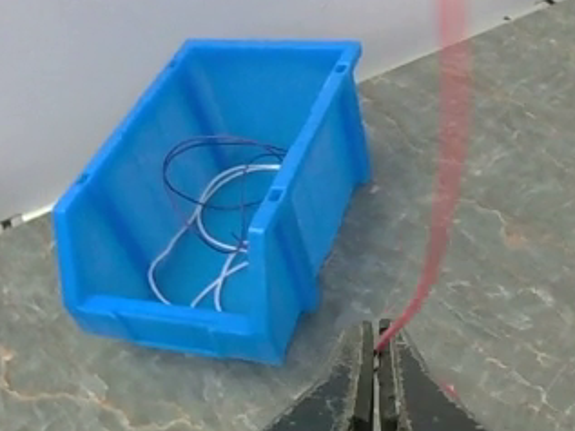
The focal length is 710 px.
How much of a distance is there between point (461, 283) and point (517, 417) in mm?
114

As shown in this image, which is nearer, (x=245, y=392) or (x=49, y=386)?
(x=245, y=392)

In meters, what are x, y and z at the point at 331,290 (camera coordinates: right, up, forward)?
(0.033, -0.056, 0.522)

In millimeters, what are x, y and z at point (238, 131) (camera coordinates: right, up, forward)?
(-40, 73, 635)

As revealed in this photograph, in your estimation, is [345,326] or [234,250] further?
[234,250]

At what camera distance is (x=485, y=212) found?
1.772ft

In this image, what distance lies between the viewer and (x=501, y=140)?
0.597 meters

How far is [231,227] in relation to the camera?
1.934ft

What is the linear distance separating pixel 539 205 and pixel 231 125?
0.889ft

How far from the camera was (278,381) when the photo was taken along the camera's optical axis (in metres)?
0.476

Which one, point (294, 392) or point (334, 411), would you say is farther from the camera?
point (294, 392)

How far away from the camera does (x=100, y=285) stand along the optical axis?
1.677 ft

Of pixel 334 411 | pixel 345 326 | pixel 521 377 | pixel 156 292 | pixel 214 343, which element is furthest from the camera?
pixel 156 292

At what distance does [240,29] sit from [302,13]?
0.213 ft

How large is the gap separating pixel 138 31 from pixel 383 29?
0.255 m

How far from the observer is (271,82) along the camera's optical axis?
59.0 centimetres

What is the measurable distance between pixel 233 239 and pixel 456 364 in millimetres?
214

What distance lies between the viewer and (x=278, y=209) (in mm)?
432

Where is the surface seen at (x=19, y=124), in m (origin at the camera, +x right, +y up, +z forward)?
(-0.245, 0.083, 0.700)

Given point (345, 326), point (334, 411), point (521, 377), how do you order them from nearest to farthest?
1. point (334, 411)
2. point (521, 377)
3. point (345, 326)

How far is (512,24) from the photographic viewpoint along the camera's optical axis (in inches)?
28.36

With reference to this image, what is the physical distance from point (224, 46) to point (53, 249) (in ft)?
0.739

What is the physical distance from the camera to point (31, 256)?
2.074 feet
